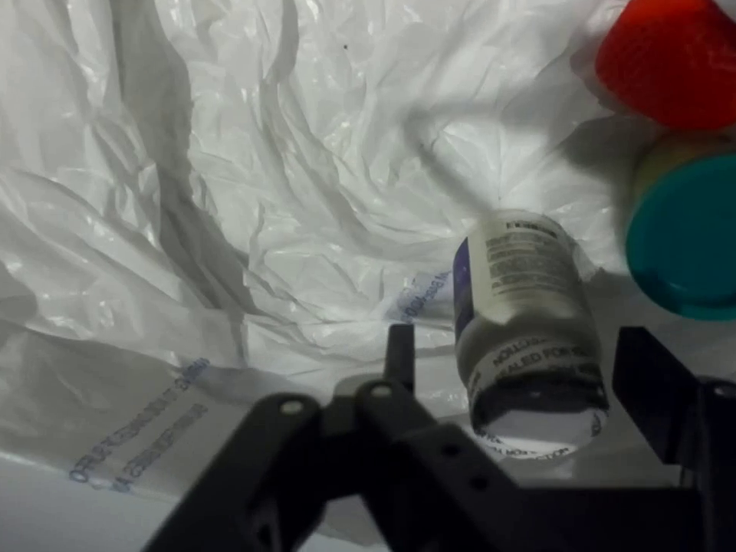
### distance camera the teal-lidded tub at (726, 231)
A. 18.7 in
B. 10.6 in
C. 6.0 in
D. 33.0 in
C

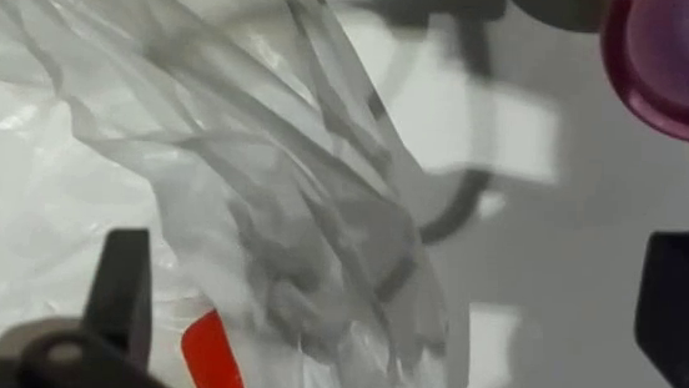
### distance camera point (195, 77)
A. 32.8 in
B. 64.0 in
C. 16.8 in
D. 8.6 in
D

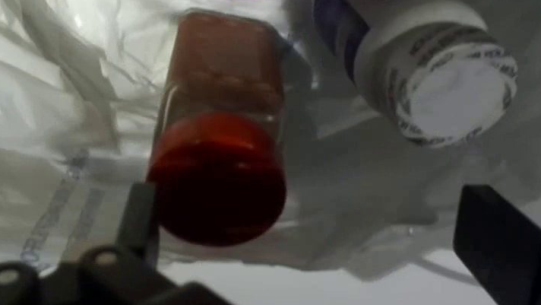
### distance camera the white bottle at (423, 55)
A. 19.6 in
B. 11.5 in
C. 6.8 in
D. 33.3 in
C

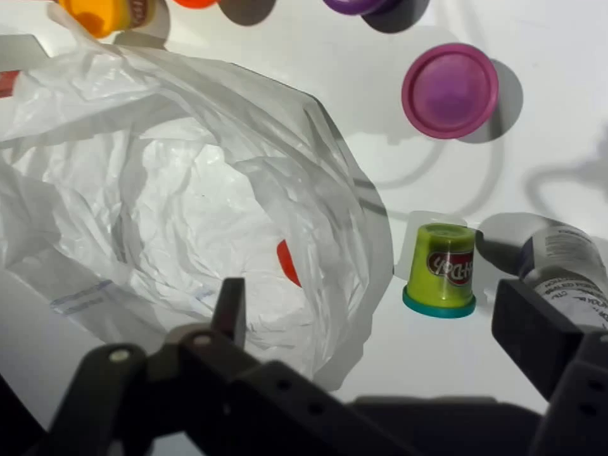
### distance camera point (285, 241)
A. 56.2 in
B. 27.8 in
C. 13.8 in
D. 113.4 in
C

